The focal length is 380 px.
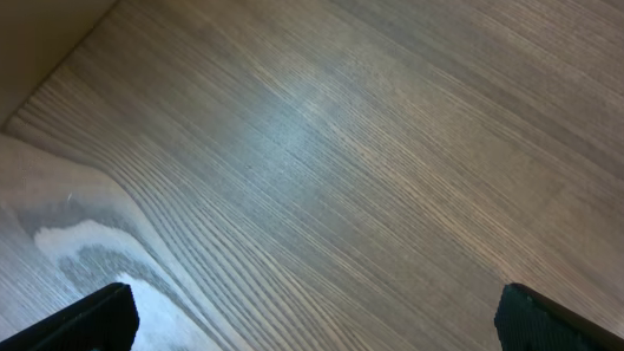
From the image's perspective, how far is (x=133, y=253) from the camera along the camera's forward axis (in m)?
0.373

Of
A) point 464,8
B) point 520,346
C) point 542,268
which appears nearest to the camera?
point 520,346

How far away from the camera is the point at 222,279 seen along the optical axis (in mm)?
359

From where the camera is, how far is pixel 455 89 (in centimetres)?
35.8

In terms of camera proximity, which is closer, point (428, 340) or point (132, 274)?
point (428, 340)

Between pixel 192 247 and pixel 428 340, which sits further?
pixel 192 247

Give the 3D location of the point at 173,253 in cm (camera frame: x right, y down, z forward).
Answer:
(-13.1, 7.4, 36.8)

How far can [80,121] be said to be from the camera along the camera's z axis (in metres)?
0.400

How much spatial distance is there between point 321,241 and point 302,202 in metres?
0.040

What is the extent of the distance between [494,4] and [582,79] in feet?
0.357

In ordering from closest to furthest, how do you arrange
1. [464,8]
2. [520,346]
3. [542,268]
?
[520,346], [542,268], [464,8]

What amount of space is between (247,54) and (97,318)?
1.128 ft

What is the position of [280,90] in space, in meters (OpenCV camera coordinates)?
(-0.031, -0.084, 0.379)

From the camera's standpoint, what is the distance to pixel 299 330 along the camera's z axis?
34.4 cm

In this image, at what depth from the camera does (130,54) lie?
40.4cm

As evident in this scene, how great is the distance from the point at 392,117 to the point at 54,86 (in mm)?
356

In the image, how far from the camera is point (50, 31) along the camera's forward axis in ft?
1.250

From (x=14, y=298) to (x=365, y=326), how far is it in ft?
1.118

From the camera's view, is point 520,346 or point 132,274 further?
point 132,274

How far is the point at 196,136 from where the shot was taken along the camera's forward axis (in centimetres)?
38.2

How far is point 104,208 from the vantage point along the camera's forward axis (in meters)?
0.383

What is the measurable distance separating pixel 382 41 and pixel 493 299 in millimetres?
258

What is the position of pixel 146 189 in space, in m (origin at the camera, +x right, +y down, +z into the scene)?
(-0.162, 0.014, 0.381)
